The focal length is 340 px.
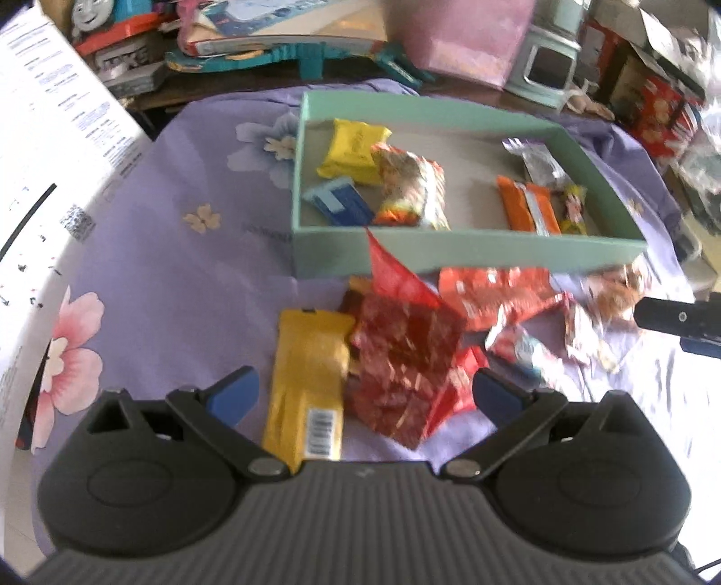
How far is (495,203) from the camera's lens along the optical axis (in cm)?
35.2

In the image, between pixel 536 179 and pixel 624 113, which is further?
pixel 624 113

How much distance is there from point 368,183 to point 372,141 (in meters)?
0.06

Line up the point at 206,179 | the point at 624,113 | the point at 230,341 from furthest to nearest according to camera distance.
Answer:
1. the point at 624,113
2. the point at 206,179
3. the point at 230,341

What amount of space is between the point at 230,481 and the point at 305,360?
0.16 meters

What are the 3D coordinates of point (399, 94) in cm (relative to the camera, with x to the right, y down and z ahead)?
(4.5, -24.4, 37.0)

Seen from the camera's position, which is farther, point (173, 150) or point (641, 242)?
point (173, 150)

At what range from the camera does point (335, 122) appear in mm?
384

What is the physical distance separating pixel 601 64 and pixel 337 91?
88.7cm

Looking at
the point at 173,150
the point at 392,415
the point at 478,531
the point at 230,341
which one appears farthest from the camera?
the point at 173,150

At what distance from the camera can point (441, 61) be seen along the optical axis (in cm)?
48.8

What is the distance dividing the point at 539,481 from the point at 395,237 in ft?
0.67

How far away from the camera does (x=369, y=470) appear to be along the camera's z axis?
6.0cm

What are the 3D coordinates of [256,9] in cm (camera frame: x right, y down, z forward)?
(-17.2, -44.6, 37.4)

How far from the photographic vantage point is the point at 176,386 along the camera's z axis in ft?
0.68

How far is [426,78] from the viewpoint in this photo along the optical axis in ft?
1.73

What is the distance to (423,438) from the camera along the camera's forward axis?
19.9 centimetres

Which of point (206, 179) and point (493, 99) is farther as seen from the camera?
point (493, 99)

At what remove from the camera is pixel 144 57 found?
0.47 meters

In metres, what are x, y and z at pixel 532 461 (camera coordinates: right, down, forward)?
(0.036, 0.037, 0.057)

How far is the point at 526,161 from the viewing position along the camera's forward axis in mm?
377

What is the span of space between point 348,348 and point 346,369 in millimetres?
15

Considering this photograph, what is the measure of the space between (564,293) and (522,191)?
0.436 feet
